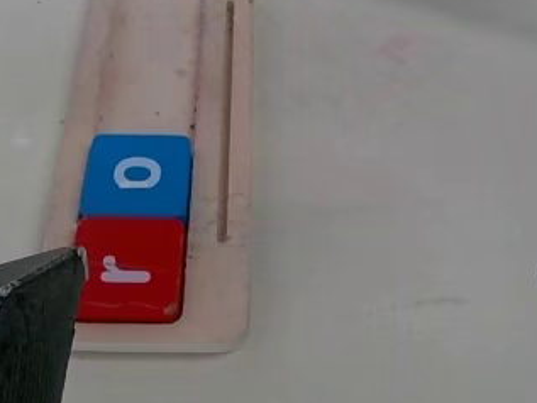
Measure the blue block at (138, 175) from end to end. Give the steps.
Real span ≈ 2.9 cm
Endpoints: (85, 173), (190, 178)
Span in pixels = √((190 - 85)² + (178 - 173)²) = 105 px
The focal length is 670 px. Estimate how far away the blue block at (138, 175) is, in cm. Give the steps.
Depth = focal length × real span / span in pixels = 670 × 2.9 / 105 = 18.5 cm
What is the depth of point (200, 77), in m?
0.206
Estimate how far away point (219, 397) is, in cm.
14.9
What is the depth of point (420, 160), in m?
0.194
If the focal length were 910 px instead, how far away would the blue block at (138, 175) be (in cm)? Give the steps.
Depth = focal length × real span / span in pixels = 910 × 2.9 / 105 = 25.1 cm
